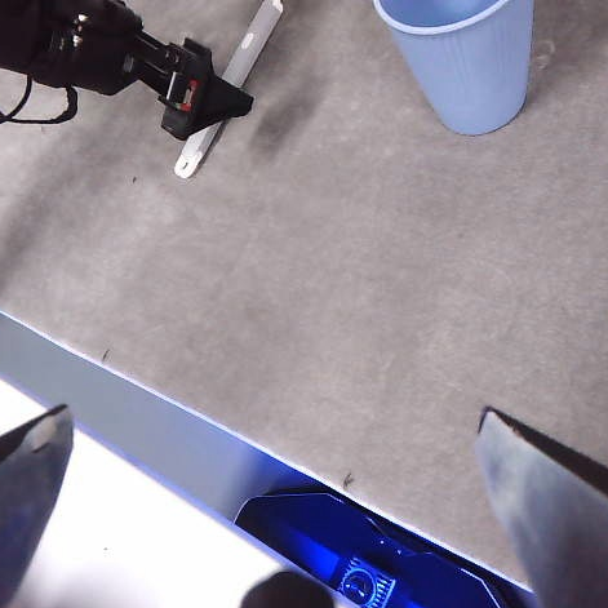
how far ahead along the gripper direction is the light blue cup
A. 6.1 centimetres B. 38.3 centimetres C. 20.7 centimetres D. 11.2 centimetres
C. 20.7 centimetres
Shift needed to aim at the light blue cup, excluding any forward motion?
A. right: 9.5 centimetres, up: 8.8 centimetres B. right: 9.5 centimetres, down: 8.8 centimetres C. left: 9.5 centimetres, down: 8.8 centimetres D. left: 9.5 centimetres, up: 8.8 centimetres
A. right: 9.5 centimetres, up: 8.8 centimetres
